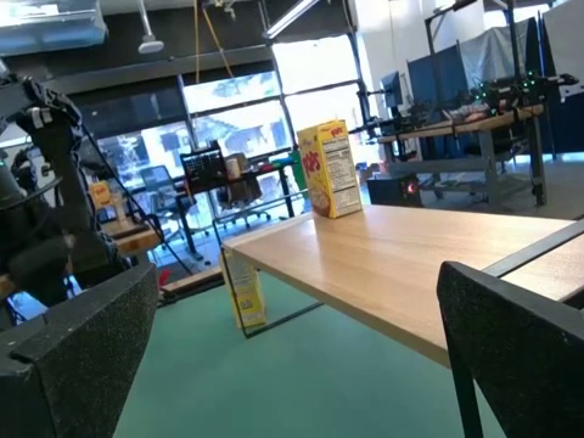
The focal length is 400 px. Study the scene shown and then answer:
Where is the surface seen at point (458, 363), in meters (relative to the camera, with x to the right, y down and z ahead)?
(0.079, 0.069, 0.192)

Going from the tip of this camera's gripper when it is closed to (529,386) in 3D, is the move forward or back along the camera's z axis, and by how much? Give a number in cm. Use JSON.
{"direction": "back", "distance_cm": 3.1}

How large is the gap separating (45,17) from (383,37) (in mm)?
3798

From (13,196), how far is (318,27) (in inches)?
205.02

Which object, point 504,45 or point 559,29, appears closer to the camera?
point 504,45

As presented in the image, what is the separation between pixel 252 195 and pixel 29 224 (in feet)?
14.31

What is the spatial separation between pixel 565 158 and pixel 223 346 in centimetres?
621.2

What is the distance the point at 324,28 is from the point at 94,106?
3.00 meters

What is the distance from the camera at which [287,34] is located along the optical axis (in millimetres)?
4955

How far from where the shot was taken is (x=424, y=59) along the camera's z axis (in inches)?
178.76

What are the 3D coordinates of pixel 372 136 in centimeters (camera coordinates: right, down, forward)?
(95.9, -98.2, 479.3)

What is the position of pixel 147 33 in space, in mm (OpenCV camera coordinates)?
(-1692, -2175, 4530)

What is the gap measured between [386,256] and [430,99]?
15.229 ft

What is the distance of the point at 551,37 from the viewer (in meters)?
5.12

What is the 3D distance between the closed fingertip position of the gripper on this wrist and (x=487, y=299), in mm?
43

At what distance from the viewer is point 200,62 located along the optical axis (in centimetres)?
479.2

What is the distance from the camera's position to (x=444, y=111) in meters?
3.80

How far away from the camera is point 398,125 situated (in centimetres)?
446.1

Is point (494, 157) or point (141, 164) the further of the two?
point (141, 164)

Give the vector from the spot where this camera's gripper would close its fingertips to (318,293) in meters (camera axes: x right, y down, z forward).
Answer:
(0.016, 0.042, 0.213)

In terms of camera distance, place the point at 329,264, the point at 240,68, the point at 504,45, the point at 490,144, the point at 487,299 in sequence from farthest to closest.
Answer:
the point at 240,68
the point at 504,45
the point at 490,144
the point at 329,264
the point at 487,299

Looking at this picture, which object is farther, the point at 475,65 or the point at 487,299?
the point at 475,65

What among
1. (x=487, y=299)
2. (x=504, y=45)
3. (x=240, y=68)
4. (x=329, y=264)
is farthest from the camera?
(x=240, y=68)

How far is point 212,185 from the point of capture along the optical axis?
466.7 centimetres

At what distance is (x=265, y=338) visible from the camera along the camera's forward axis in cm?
56.7

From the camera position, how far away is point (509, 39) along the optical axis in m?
4.26

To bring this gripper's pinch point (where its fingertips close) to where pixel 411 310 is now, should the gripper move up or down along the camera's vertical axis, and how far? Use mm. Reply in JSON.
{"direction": "down", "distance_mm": 39}
